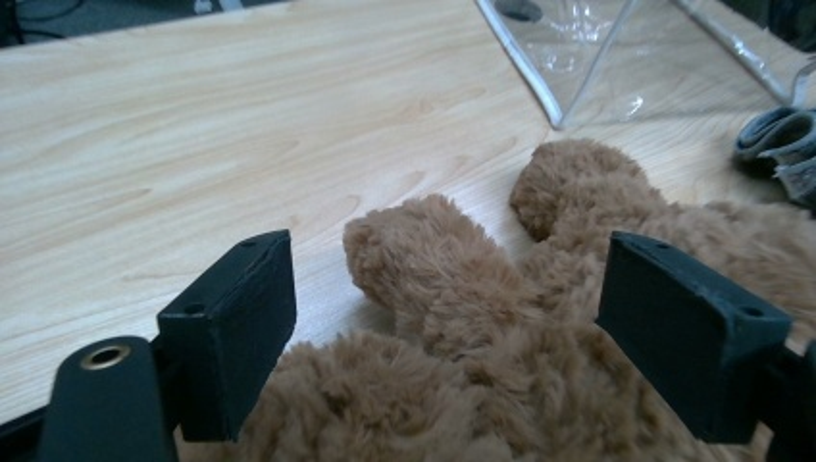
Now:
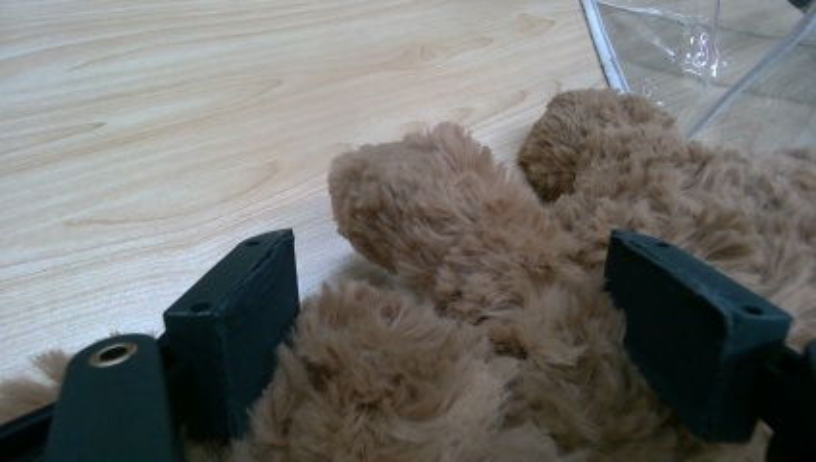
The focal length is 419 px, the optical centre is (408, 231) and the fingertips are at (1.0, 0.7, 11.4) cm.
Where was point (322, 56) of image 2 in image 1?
[333, 116]
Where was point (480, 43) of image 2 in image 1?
[474, 94]
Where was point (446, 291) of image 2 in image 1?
[431, 334]
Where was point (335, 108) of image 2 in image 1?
[346, 164]
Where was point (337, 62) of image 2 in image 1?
[346, 121]
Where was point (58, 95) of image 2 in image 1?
[112, 166]
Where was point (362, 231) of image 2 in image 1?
[370, 285]
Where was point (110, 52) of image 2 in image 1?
[153, 126]
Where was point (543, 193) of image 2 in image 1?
[532, 232]
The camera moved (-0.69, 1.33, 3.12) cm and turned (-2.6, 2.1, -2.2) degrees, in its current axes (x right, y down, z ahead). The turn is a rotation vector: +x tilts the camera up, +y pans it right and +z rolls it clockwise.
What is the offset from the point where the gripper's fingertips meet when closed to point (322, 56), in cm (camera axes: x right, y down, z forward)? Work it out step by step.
Match in image 1: (333, 116)
Lens distortion: small
Corrected for the turn = (333, 116) rotated by (2.6, -2.1, 2.2) degrees = (321, 91)
Parallax in y = 91 - 56 = 35 px
Pixels from centre = 91 - 231 = -140 px
Depth = (focal length · move down - pixels from centre · move ahead) / parallax = (419 · 1.33 - (-140) · 3.12) / 35 = (557.27 - (-436.8)) / 35 = 994.07 / 35 = 28.4 cm
Right of the camera = (x - centre x) · depth / focal length = (322 - 408) · 28.4 / 419 = -5.8 cm
Down from the camera = (y - centre y) · depth / focal length = (56 - 231) · 28.4 / 419 = -11.9 cm
Offset = (right, down, depth) - fingertips = (-5.8, -11.9, 28.4) - (1.0, 0.7, 11.4) = (-6.8, -12.6, 17.0) cm
If I closed now, would that point be between the fingertips? no
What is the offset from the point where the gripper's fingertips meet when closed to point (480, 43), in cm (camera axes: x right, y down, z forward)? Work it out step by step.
Match in image 1: (474, 94)
Lens distortion: small
Corrected for the turn = (474, 94) rotated by (2.6, -2.1, 2.2) degrees = (465, 76)
Parallax in y = 76 - 43 = 33 px
Pixels from centre = 76 - 231 = -155 px
Depth = (focal length · move down - pixels from centre · move ahead) / parallax = (419 · 1.33 - (-155) · 3.12) / 33 = (557.27 - (-483.6)) / 33 = 1040.87 / 33 = 31.5 cm
Right of the camera = (x - centre x) · depth / focal length = (480 - 408) · 31.5 / 419 = 5.4 cm
Down from the camera = (y - centre y) · depth / focal length = (43 - 231) · 31.5 / 419 = -14.1 cm
Offset = (right, down, depth) - fingertips = (5.4, -14.1, 31.5) - (1.0, 0.7, 11.4) = (4.4, -14.8, 20.1) cm
If I closed now, would that point be between the fingertips? no
